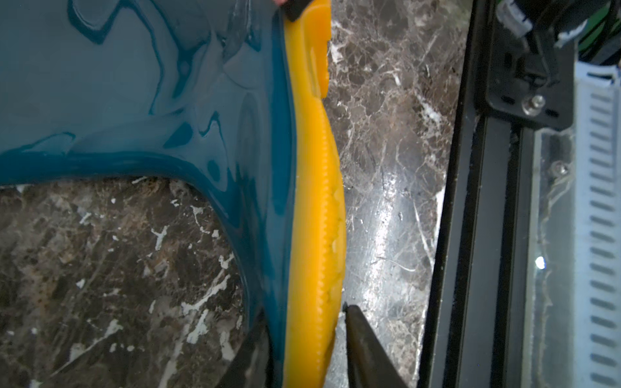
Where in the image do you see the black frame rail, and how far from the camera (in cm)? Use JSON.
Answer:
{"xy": [472, 235], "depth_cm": 15.8}

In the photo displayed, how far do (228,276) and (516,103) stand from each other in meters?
0.245

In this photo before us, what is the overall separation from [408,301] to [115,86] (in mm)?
241

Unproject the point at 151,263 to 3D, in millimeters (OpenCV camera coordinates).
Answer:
(-105, 43, 143)

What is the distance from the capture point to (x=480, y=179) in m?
0.167

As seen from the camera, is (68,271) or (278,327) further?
(68,271)

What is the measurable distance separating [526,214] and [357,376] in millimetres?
173

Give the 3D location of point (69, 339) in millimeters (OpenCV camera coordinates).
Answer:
(-148, 84, 132)

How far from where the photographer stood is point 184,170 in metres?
0.138

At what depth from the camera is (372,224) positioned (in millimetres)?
157

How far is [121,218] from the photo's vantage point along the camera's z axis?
148 millimetres

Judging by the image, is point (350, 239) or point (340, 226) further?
point (350, 239)

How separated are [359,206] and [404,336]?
84 millimetres

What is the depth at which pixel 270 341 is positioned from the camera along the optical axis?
76 mm

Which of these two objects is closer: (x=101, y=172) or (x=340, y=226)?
(x=340, y=226)

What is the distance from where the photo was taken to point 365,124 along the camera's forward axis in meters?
0.173

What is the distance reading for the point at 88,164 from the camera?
13.8cm

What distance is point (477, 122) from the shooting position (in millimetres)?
177
